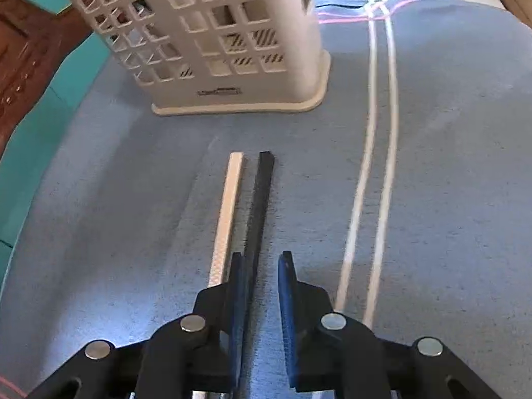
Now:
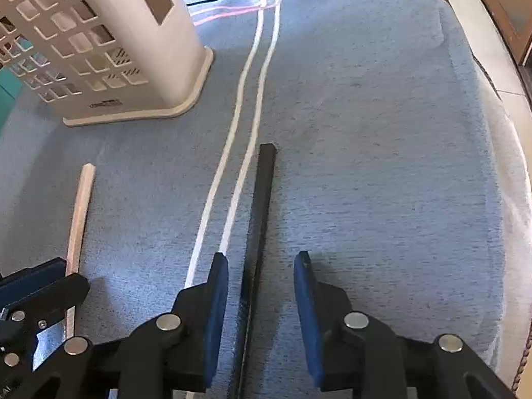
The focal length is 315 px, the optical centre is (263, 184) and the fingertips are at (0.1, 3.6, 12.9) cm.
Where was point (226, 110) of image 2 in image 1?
[359, 108]
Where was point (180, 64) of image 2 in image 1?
[312, 58]
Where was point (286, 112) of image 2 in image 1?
[422, 115]
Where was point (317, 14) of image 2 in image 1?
[432, 29]
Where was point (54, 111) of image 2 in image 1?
[146, 97]
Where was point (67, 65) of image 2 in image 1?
[191, 42]
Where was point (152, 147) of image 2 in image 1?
[281, 139]
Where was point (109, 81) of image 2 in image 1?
[237, 66]
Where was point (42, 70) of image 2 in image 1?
[153, 45]
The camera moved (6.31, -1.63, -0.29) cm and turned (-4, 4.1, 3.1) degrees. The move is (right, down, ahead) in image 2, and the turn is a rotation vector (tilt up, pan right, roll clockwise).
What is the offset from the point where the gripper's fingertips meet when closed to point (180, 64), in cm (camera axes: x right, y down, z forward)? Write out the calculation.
In image 1: (312, 58)
Lens distortion: too large to triangulate
Depth by eye ≈ 17.5 cm
Right of the camera ≈ -5.0 cm
Down from the camera ≈ -7.2 cm
Offset = (right, down, depth) - fingertips = (-5.0, -7.2, 17.5) - (0.1, 3.6, 12.9) = (-5.1, -10.8, 4.6) cm
Between the fingers? no
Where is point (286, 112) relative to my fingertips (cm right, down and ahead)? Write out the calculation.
In image 1: (422, 115)
Lens distortion: too large to triangulate
Depth by eye ≈ 16.4 cm
Right of the camera = (x - centre x) × depth / focal length = (286 - 263) × 16.4 / 315 = 1.2 cm
Down from the camera = (y - centre y) × depth / focal length = (112 - 184) × 16.4 / 315 = -3.7 cm
Offset = (right, down, depth) - fingertips = (1.2, -3.7, 16.4) - (0.1, 3.6, 12.9) = (1.1, -7.3, 3.5) cm
Between the fingers? no
